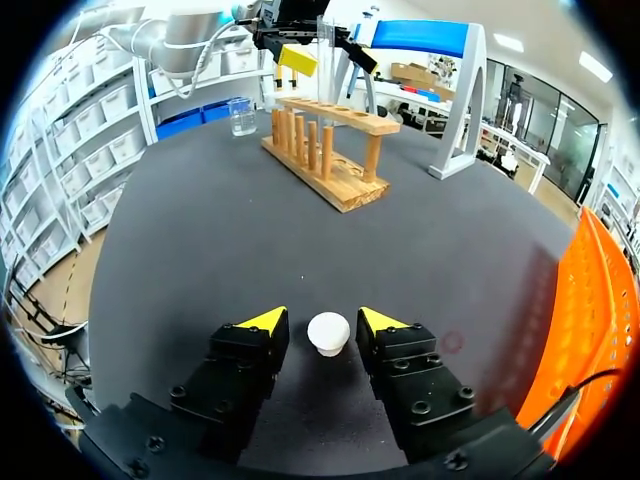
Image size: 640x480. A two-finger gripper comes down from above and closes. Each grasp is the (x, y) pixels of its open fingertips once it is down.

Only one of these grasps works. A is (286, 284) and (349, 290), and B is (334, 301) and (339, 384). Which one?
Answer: B

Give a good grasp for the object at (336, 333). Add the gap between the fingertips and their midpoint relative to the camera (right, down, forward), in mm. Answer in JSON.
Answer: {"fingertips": [[292, 338], [364, 342]], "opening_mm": 43, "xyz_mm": [2, 64, 113]}

